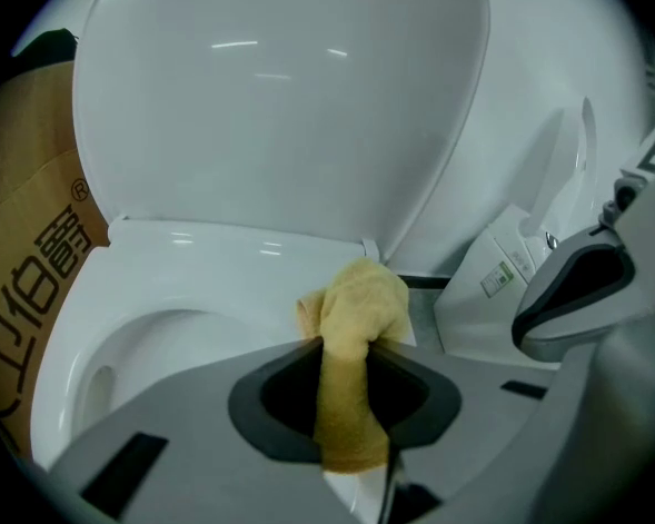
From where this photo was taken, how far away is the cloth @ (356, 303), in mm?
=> Looks like 103 millimeters.
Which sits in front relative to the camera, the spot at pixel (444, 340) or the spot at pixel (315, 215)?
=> Should be the spot at pixel (315, 215).
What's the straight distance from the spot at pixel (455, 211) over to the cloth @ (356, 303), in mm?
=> Close to 548 millimeters.
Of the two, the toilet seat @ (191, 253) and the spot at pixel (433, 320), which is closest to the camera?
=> The toilet seat @ (191, 253), by the look of it.
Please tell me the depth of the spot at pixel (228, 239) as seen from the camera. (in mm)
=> Around 140 millimeters.
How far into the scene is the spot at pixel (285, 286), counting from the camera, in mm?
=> 135 millimeters or so.
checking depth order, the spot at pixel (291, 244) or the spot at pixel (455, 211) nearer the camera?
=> Going with the spot at pixel (291, 244).
